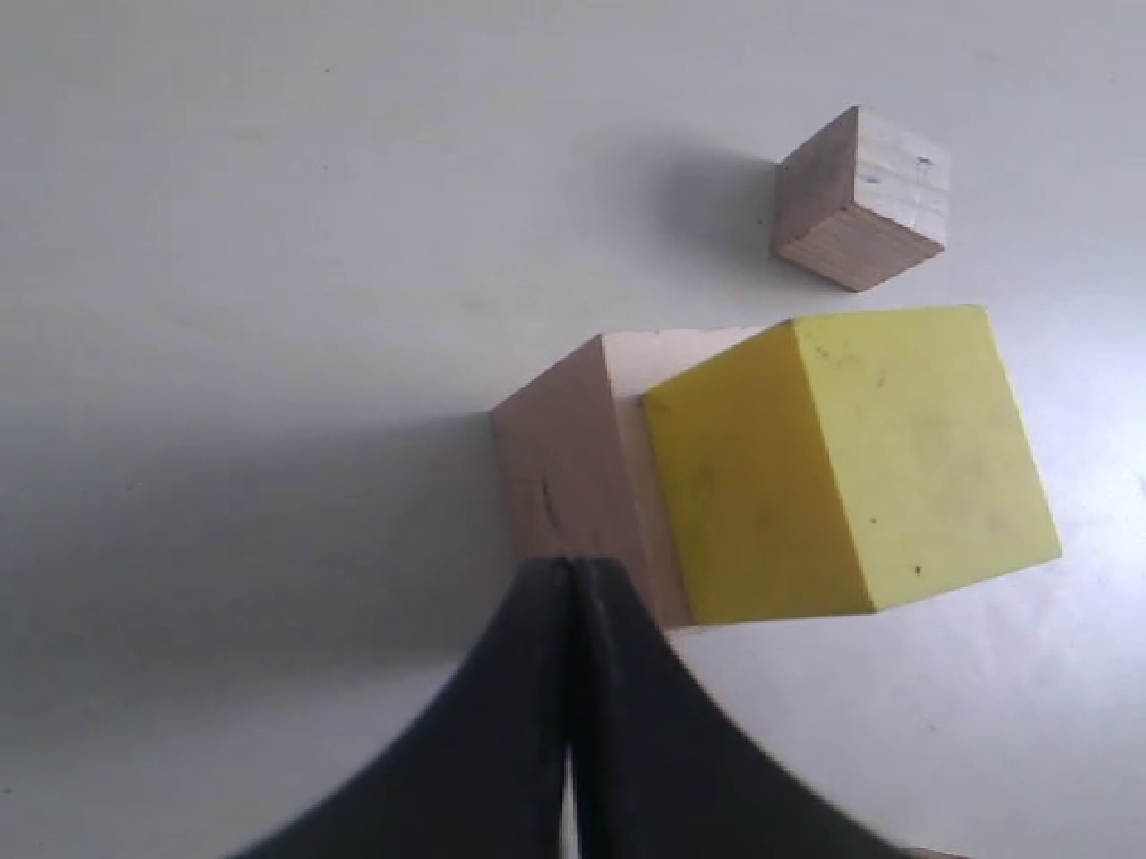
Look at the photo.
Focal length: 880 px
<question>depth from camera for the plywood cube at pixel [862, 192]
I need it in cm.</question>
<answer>Around 34.0 centimetres</answer>
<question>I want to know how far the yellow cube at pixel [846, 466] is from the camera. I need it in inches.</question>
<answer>Around 6.9 inches</answer>
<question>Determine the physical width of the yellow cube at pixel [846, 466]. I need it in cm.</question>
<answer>Around 5.8 centimetres</answer>
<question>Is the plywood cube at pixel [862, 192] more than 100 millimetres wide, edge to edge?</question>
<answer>No</answer>
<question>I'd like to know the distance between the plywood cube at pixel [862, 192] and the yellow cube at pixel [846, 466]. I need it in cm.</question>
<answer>Around 19.8 centimetres</answer>
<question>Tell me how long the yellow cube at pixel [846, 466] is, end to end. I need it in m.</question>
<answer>Around 0.082 metres</answer>
